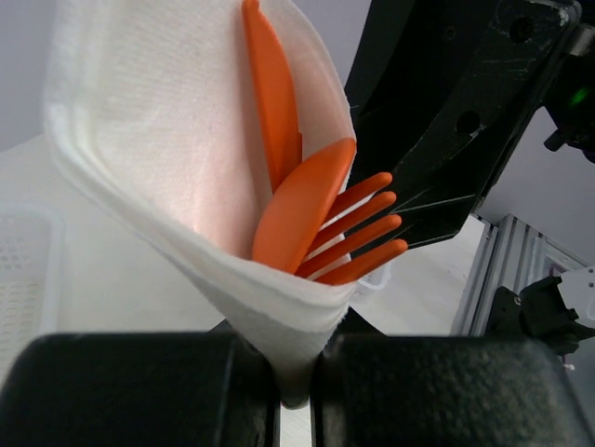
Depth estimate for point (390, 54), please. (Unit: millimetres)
It's 155 mm away.
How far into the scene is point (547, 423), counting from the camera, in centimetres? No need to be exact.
The depth is 3 cm.
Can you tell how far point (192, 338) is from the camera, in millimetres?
Around 35 mm.
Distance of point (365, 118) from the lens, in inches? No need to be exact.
7 in from the camera.
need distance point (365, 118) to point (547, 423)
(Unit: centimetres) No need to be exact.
Roughly 15 cm in a straight line.
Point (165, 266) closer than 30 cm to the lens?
no
